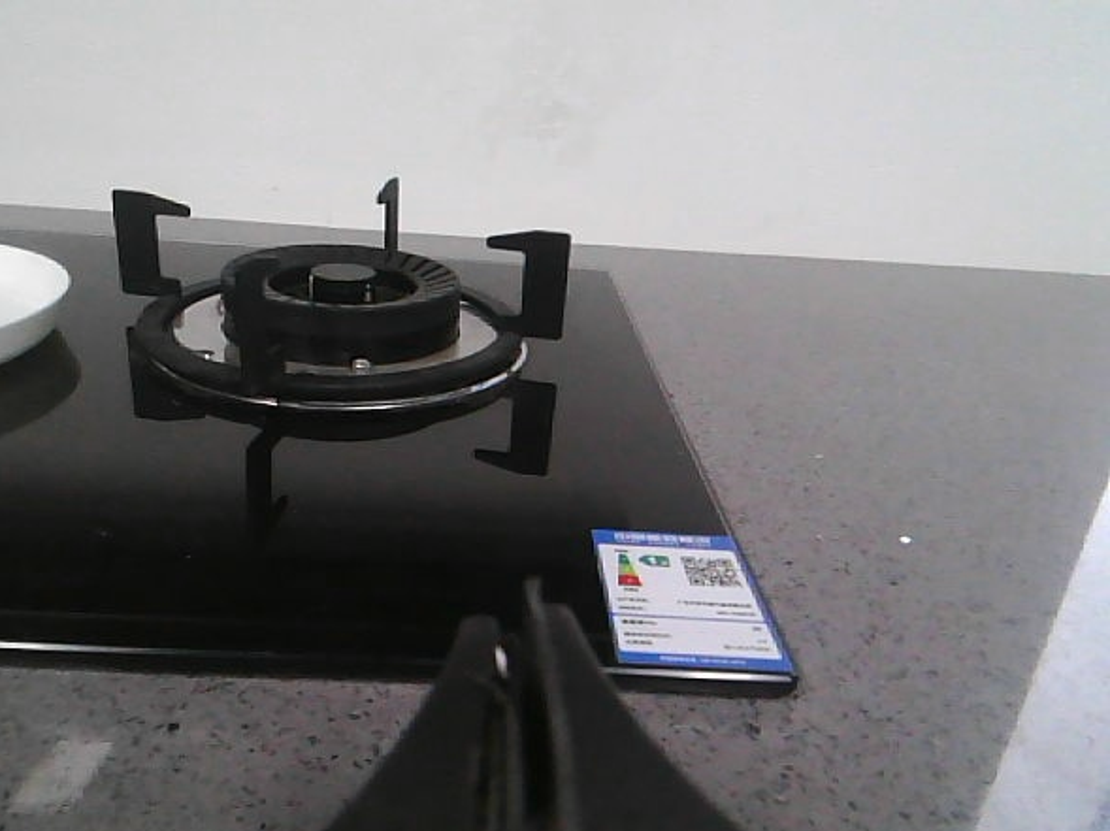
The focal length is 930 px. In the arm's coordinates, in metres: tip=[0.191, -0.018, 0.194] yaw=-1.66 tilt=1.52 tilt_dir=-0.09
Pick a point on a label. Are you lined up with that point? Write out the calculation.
Label: pixel (694, 600)
Where the gripper would land, going straight down: below the image
Offset right in the image ≈ 0.054 m
Offset up in the image ≈ 0.128 m
Image right, in the arm's axes = (cos(yaw), sin(yaw)) = (cos(-1.66), sin(-1.66)) = (-0.089, -0.996)
Image up, in the arm's axes = (-sin(yaw), cos(yaw)) = (0.996, -0.089)
Move = offset right × image right + offset up × image up = 0.054 × (-0.089, -0.996) + 0.128 × (0.996, -0.089) = (0.123, -0.065) m
Goal = tip + move = (0.191, -0.018) + (0.123, -0.065) = (0.314, -0.083) m
Length of the move = √(0.123² + (-0.065)²) = 0.139 m
Lined up (within 0.02 m)? 0.139 ≥ 0.02, so no
